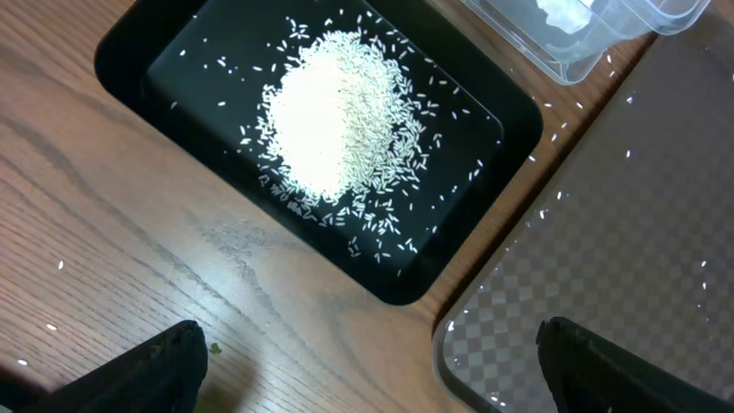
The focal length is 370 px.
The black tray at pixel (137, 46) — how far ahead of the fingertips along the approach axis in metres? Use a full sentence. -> Measured along the approach axis, the fingertips are short of the black tray at pixel (137, 46) by 0.201 m.
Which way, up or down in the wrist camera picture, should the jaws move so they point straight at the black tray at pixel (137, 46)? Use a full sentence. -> To aim directly at the black tray at pixel (137, 46), the end effector must shift, in its own camera frame, up.
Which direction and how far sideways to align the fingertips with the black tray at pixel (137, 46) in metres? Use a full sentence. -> The sideways correction needed to align the end effector with the black tray at pixel (137, 46) is 0.157 m to the left.
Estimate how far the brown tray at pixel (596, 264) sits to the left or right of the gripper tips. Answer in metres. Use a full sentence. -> I need to move sideways to line up with the brown tray at pixel (596, 264), and the move is 0.202 m to the right.
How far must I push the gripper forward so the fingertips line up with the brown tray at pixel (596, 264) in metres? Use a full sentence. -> The axial distance from the jaws to the brown tray at pixel (596, 264) is 0.203 m.
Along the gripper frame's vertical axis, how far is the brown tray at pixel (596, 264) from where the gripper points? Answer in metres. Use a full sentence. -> The gripper's vertical error to the brown tray at pixel (596, 264), expressed in its own frame, is 0.118 m down.
